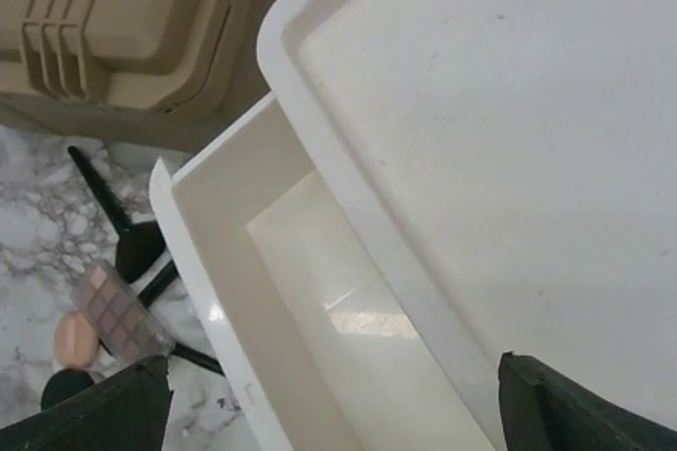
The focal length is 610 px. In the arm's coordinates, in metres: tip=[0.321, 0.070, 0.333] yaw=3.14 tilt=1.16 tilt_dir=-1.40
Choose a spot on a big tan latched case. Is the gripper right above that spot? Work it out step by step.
Big tan latched case: at (125, 34)
Where the gripper would land: (469, 405)
Error right in the picture: about -0.180 m
Error up in the picture: about 0.221 m
Picture right, in the arm's axes = (cos(yaw), sin(yaw)) = (cos(3.14), sin(3.14)) = (-1.000, 0.002)
Picture up, in the arm's axes = (-sin(yaw), cos(yaw)) = (-0.002, -1.000)
Move = error right * picture right + error up * picture up = -0.180 * (-1.000, 0.002) + 0.221 * (-0.002, -1.000) = (0.180, -0.221) m
Goal = tip + move = (0.321, 0.070) + (0.180, -0.221) = (0.501, -0.151) m
Distance to move = sqrt(0.180^2 + (-0.221)^2) = 0.285 m
Lined up (within 0.02 m)? 0.285 >= 0.02, so no
